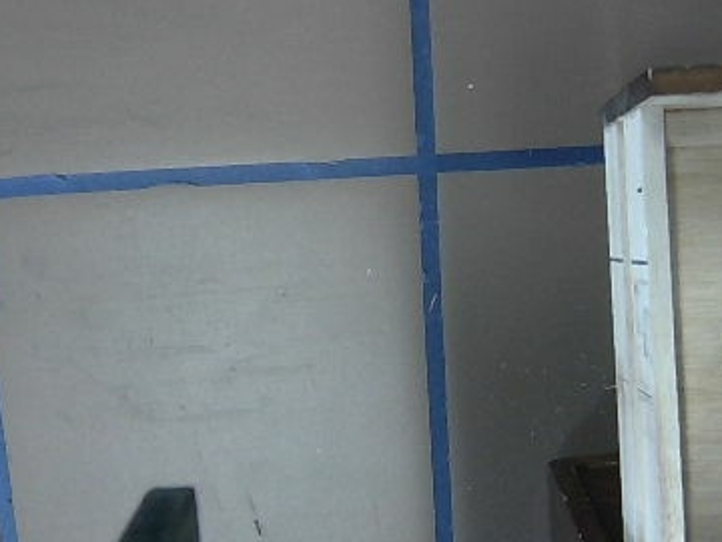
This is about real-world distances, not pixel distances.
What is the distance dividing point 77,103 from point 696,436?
338mm

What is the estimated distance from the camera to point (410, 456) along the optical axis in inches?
19.92

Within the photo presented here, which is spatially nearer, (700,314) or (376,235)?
(700,314)

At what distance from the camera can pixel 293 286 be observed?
49.5 centimetres

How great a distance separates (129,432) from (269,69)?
0.206 m

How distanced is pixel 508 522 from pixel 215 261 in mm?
212

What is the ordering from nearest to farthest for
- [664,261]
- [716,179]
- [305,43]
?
[664,261], [716,179], [305,43]

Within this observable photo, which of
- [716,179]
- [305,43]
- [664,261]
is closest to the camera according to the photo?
[664,261]

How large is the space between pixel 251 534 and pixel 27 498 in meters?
0.123

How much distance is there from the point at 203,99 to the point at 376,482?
22.2 cm

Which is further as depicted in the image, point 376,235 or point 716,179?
point 376,235

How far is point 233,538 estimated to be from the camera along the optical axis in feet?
1.695

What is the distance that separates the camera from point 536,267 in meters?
0.488

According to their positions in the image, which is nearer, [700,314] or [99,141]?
[700,314]

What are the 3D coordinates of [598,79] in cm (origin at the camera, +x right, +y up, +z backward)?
(12.1, 9.8, -47.2)

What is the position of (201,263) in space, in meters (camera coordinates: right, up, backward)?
(-0.083, 0.004, -0.495)

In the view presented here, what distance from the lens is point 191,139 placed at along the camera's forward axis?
485 mm

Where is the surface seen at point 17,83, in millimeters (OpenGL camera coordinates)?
(-174, 95, -485)

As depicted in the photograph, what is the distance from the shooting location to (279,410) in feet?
1.657

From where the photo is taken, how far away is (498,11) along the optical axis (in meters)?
0.469

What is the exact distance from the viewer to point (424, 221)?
48.7 cm

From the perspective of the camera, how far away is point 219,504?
51.4cm

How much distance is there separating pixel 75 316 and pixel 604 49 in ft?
1.007
